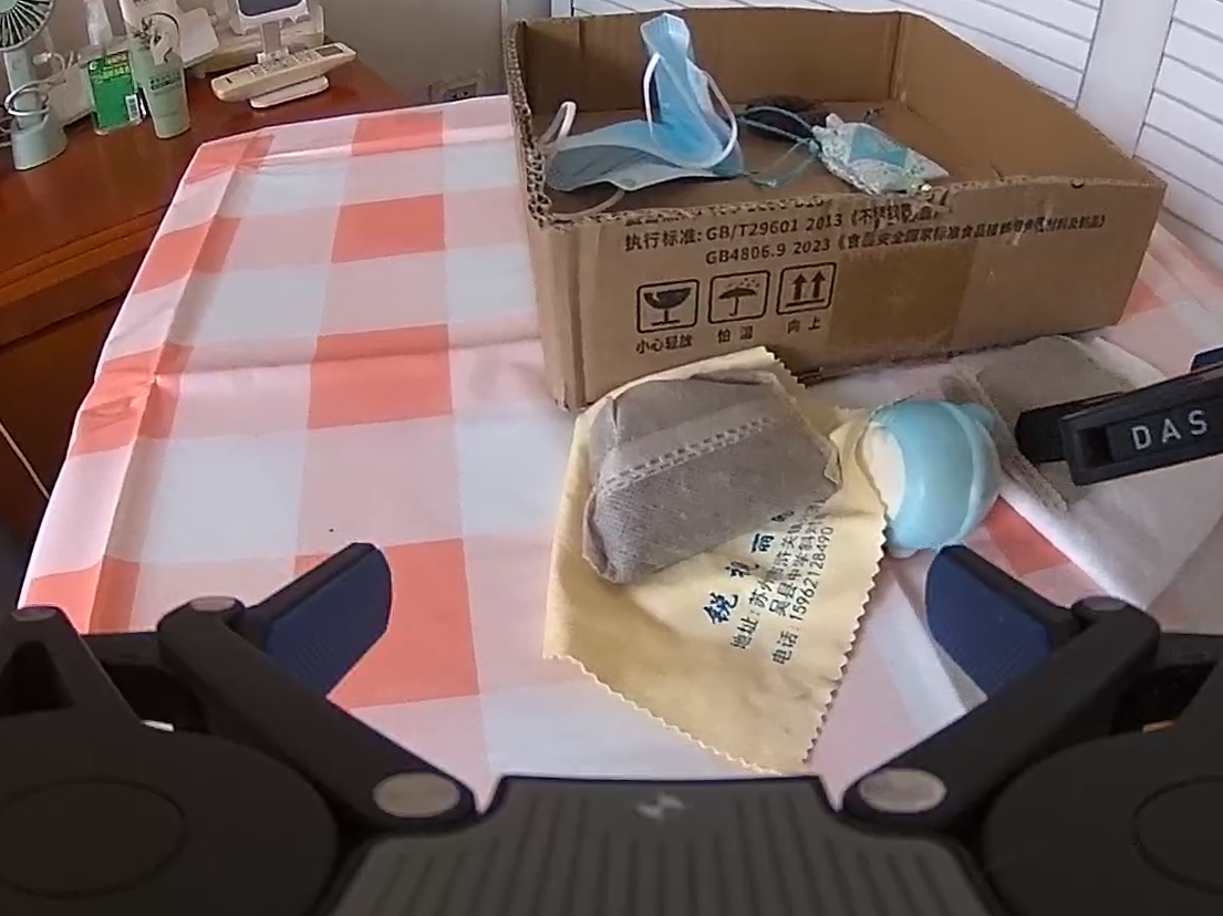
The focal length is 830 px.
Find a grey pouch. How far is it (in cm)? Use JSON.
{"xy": [690, 460], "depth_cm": 24.7}
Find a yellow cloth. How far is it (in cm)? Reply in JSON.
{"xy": [733, 645], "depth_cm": 22.4}
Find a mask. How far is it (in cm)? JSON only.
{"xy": [683, 135], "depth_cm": 38.6}
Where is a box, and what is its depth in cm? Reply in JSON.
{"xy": [1034, 235], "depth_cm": 28.7}
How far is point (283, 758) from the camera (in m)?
0.06
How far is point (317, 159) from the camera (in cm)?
45.1
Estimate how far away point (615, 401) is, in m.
0.26
